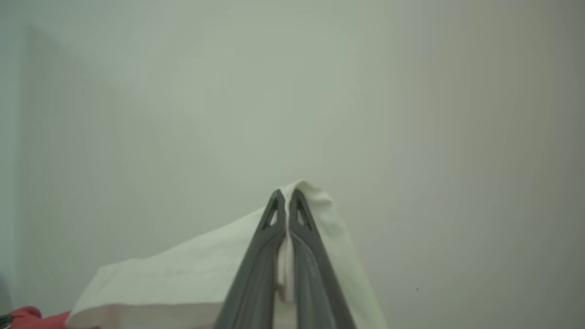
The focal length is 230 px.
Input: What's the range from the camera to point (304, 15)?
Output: 40.8 centimetres
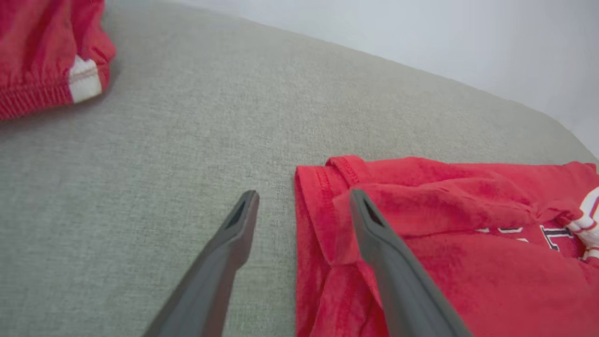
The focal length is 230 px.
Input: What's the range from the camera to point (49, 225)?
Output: 10.9 centimetres
